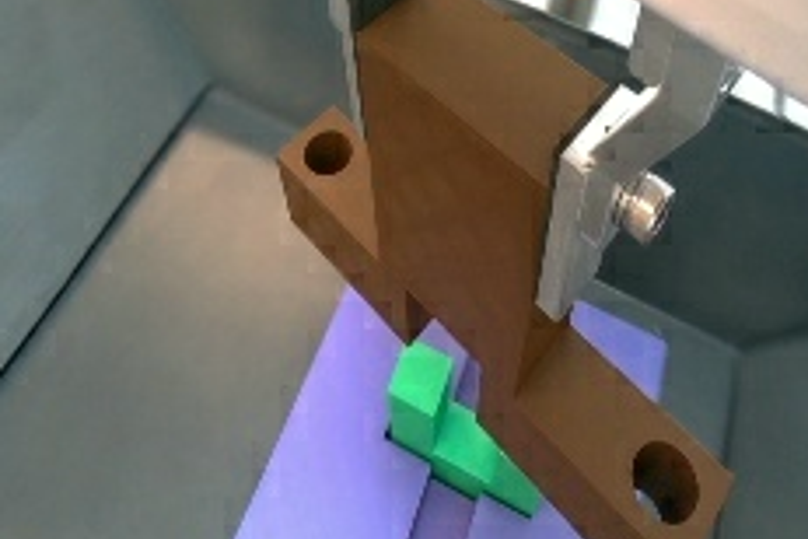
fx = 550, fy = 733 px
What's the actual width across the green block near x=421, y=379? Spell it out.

Three centimetres

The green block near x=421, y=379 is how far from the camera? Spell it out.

Thirty-two centimetres

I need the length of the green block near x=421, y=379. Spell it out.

Six centimetres

